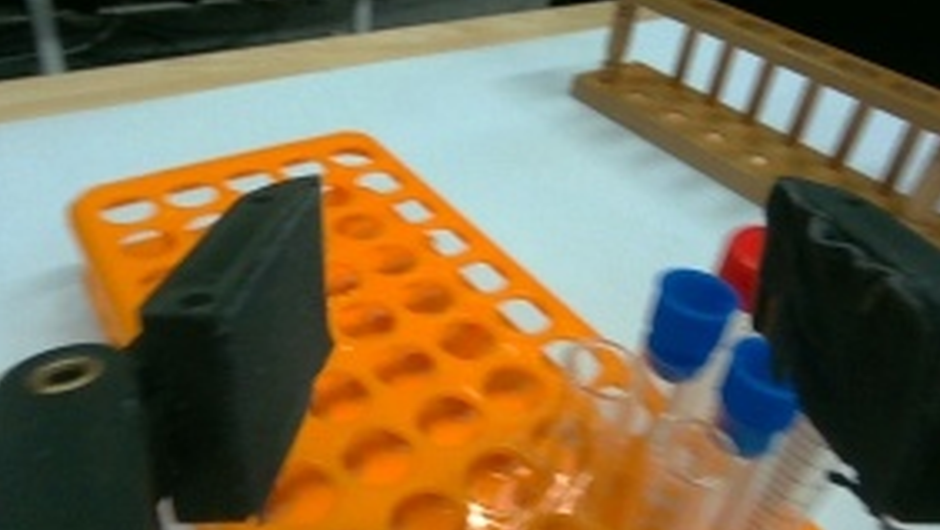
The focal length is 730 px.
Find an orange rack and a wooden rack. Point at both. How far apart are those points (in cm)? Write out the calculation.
Orange rack: pixel (405, 475), depth ≈ 18.3 cm
Wooden rack: pixel (685, 118), depth ≈ 45.7 cm
Difference in the image plane ≈ 19.4 cm
Depth difference = 45.7 - 18.3 = 27.4 cm
Total distance = √(difference in the image plane² + depth difference²) = √(19.4² + 27.4²) = 33.6 cm
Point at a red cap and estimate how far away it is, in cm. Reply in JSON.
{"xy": [738, 271], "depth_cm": 15.1}
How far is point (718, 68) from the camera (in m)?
0.461
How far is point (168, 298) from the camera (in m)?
0.071
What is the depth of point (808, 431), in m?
0.151
